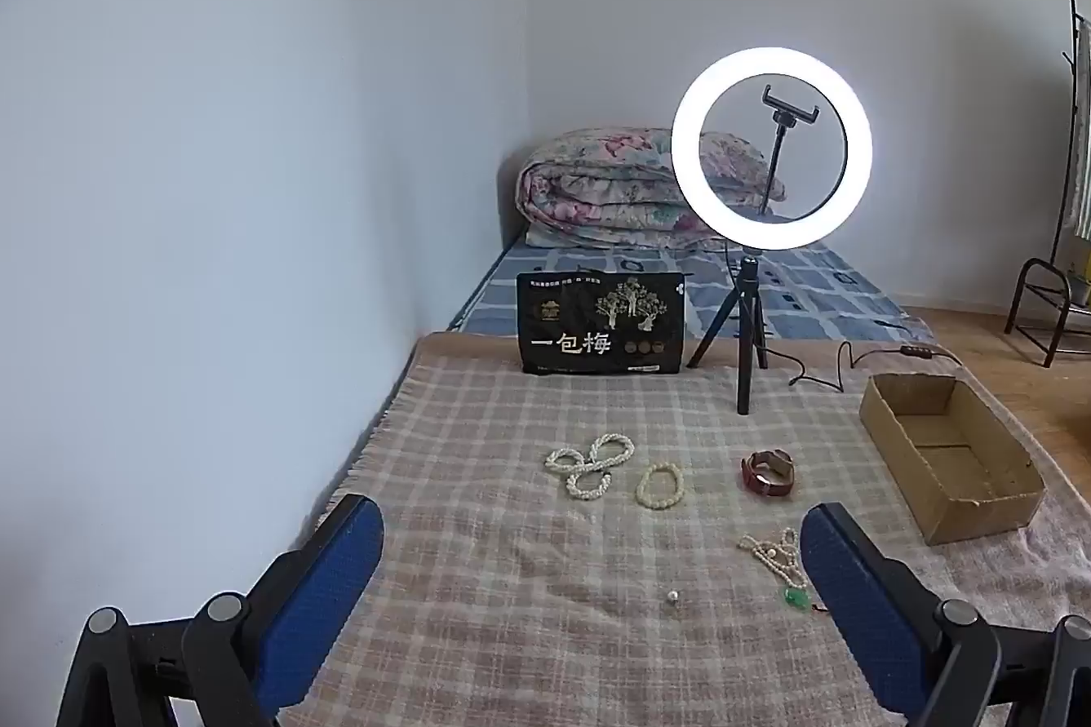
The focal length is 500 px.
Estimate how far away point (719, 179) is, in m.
1.241
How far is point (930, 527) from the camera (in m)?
0.410
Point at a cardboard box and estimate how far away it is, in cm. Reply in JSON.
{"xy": [964, 476], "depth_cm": 48.9}
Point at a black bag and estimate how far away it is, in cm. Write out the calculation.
Pixel: (578, 321)
Edge pixels: (518, 322), (684, 321)
Apparent span = sqrt((684 - 518)**2 + (322 - 321)**2) = 166 px
Actual span ~ 23.4 cm
Depth = focal length * actual span / apparent span = 500 * 23.4 / 166 = 70.5 cm
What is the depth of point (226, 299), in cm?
33.7
